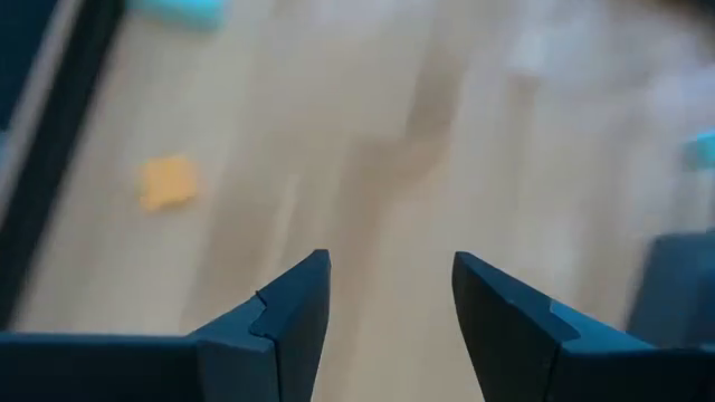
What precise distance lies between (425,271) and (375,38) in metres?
0.231

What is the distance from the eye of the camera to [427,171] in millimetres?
357

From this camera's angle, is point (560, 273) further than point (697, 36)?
No

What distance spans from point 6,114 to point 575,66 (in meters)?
0.546

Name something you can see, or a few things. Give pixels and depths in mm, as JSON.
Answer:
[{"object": "orange block", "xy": [168, 182], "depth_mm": 255}]

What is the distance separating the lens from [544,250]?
396mm

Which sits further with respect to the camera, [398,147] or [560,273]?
[560,273]

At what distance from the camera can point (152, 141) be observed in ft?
0.922

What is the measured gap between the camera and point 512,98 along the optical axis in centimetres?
39.8

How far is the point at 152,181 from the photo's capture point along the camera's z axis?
0.253m

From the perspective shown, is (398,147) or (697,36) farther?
(697,36)

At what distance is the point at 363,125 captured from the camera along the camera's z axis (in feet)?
1.112

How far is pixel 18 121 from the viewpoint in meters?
0.245

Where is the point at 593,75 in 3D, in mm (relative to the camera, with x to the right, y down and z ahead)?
(287, -160, 441)

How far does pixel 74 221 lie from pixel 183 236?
74mm

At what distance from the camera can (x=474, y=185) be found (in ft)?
1.224

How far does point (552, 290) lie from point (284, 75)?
357 mm

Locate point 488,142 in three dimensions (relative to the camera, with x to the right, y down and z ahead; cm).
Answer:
(13.6, -6.6, 38.3)
